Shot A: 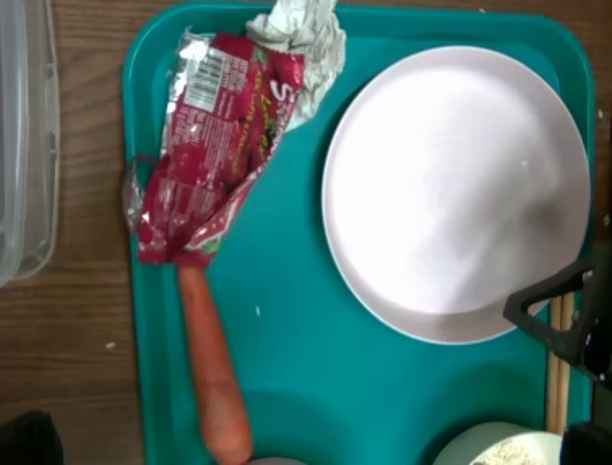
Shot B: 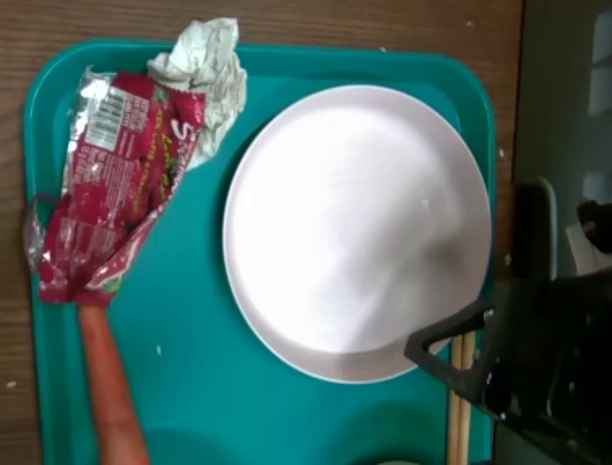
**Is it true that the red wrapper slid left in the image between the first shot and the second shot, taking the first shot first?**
Yes.

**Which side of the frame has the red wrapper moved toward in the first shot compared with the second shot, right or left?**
Right.

